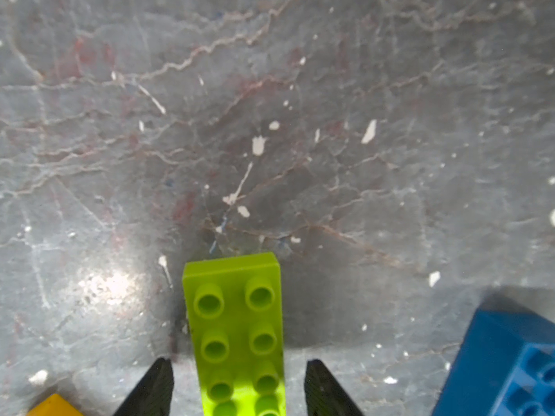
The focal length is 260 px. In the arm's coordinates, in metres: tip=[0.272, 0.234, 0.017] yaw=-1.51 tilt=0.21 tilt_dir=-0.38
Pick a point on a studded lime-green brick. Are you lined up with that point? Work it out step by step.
Studded lime-green brick: at (235, 311)
Spot straight below the gripper: (245, 370)
Error right in the image ≈ -0.003 m
Error up in the image ≈ 0.026 m
Image right, in the arm's axes = (cos(yaw), sin(yaw)) = (cos(-1.51), sin(-1.51)) = (0.061, -0.998)
Image up, in the arm's axes = (-sin(yaw), cos(yaw)) = (0.998, 0.061)
Move = error right × image right + error up × image up = -0.003 × (0.061, -0.998) + 0.026 × (0.998, 0.061) = (0.026, 0.005) m
Target = tip + move = (0.272, 0.234) + (0.026, 0.005) = (0.298, 0.239) m
Length of the move = √(0.026² + 0.005²) = 0.026 m
Lined up (within 0.02 m)? 0.026 ≥ 0.02, so no
